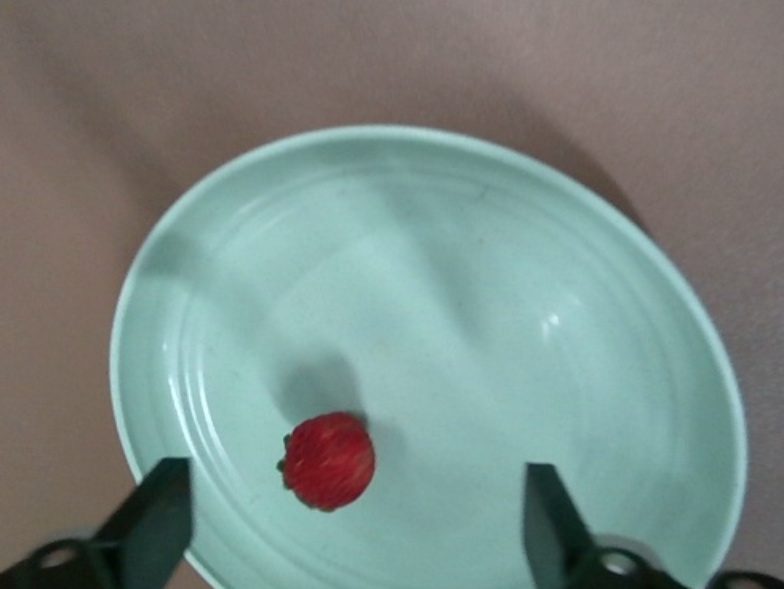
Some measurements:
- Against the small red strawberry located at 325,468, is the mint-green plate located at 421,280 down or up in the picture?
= up
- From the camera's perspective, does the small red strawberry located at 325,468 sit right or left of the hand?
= left
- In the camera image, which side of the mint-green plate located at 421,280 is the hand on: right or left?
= left
